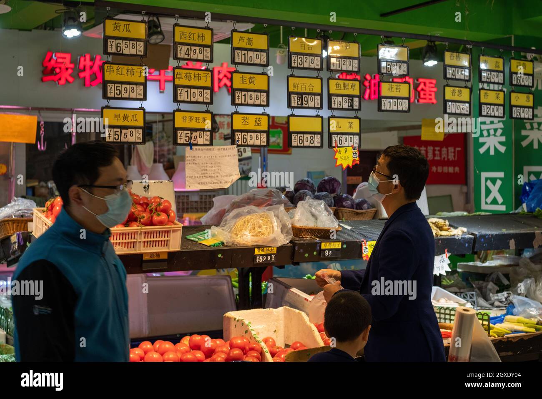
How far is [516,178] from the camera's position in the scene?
7.76 metres

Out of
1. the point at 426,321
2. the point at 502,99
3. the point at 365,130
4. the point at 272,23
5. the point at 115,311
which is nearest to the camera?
the point at 115,311

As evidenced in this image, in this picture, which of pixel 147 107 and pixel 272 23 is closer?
pixel 272 23

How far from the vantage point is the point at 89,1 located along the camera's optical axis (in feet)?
17.8

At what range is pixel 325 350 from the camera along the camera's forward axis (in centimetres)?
331

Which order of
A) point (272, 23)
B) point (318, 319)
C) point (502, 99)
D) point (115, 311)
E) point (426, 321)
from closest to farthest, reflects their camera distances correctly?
1. point (115, 311)
2. point (426, 321)
3. point (318, 319)
4. point (272, 23)
5. point (502, 99)

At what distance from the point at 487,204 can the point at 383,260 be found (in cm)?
621

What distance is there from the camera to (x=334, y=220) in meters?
4.11

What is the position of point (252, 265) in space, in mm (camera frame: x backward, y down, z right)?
(-3625, 432, -125)

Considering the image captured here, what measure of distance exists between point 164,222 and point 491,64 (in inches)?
193

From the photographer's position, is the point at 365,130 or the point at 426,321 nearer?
the point at 426,321

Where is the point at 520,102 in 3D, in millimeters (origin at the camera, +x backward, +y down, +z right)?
(-6898, -1207, 3116)

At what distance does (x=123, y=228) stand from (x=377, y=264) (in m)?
1.50

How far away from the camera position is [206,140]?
17.2 feet

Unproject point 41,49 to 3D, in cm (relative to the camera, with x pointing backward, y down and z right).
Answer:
(-645, -175, -268)

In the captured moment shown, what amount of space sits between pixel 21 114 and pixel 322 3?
11.7 feet

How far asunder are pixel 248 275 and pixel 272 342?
73cm

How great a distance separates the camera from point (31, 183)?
25.2 feet

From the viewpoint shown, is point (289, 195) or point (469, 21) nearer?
point (289, 195)

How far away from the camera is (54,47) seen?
6.48m

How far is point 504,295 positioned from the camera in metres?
5.18

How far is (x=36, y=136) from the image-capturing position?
308 inches

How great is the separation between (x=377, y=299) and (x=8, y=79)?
5.57 meters
